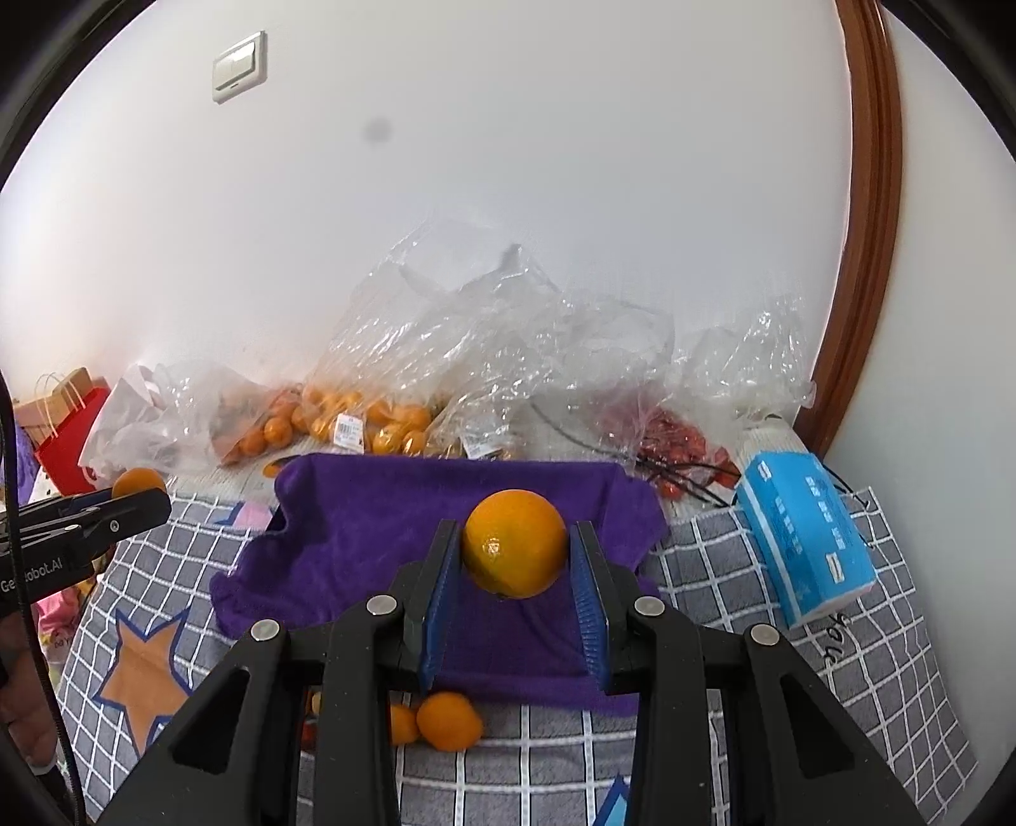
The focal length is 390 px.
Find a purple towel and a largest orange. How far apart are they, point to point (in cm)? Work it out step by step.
Purple towel: pixel (354, 517), depth ≈ 35.4 cm
Largest orange: pixel (516, 534), depth ≈ 11.0 cm
Gap across the image ≈ 16.6 cm
Depth gap = 35.4 − 11.0 = 24.4 cm
Straight-line distance = √(gap across the image² + depth gap²) = √(16.6² + 24.4²) = 29.5 cm
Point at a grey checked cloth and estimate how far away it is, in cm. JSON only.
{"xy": [541, 767], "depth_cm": 18.4}
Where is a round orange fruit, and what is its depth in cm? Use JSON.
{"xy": [449, 724], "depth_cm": 18.7}
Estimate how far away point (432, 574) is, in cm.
8.5
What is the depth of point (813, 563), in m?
0.223
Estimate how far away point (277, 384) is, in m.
0.508
